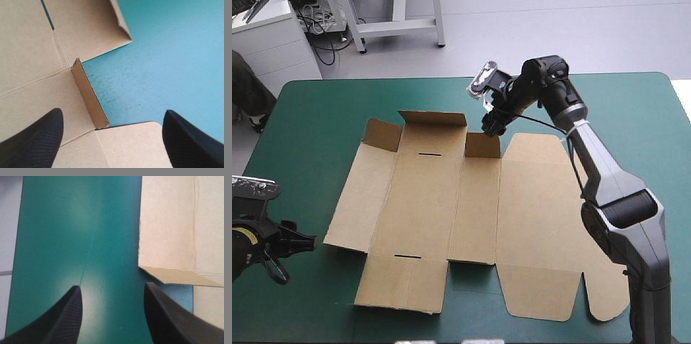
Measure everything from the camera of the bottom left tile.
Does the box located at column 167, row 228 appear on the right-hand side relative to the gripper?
yes

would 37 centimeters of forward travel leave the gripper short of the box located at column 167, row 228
no

